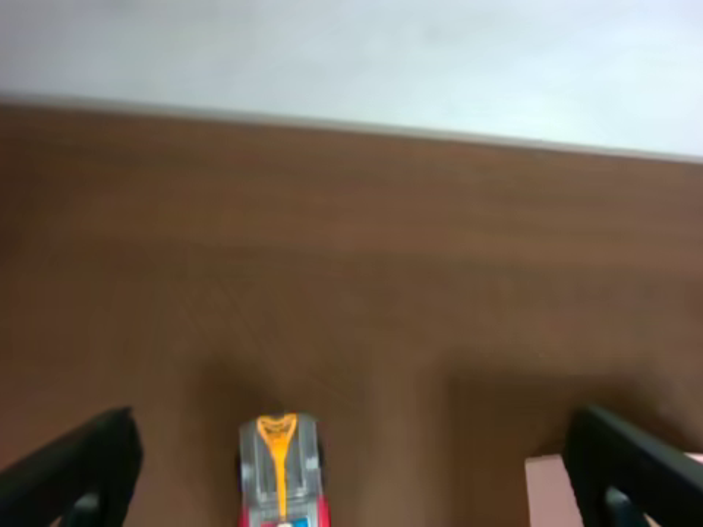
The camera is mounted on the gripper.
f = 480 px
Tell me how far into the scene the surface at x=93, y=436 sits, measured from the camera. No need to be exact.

Looks like 8 cm.

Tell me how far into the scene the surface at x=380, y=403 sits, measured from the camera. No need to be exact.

Looks like 39 cm.

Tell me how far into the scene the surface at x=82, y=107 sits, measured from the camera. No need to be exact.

Looks like 48 cm.

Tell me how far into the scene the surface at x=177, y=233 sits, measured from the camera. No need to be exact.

Looks like 43 cm.

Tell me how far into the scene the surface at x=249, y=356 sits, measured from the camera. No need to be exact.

Looks like 39 cm.

